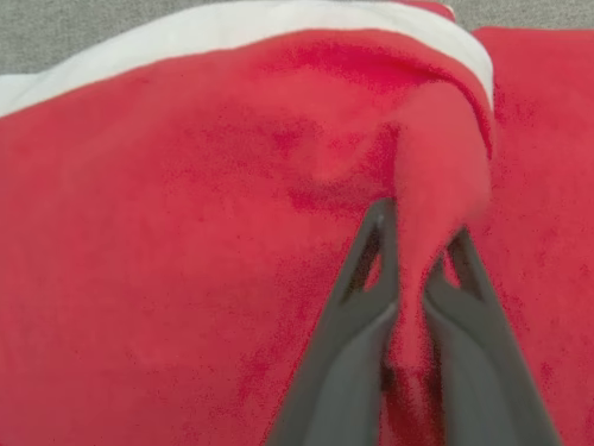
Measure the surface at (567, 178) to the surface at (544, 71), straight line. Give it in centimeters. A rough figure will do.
Approximately 4 centimeters.
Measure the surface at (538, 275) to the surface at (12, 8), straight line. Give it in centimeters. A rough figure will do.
Approximately 22 centimeters.
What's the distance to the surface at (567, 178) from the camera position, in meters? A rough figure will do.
Approximately 0.18 meters.
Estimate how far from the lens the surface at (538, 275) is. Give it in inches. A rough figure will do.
Approximately 7 inches.
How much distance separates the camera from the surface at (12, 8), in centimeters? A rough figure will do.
Approximately 24 centimeters.
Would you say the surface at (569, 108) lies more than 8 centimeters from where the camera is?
Yes.
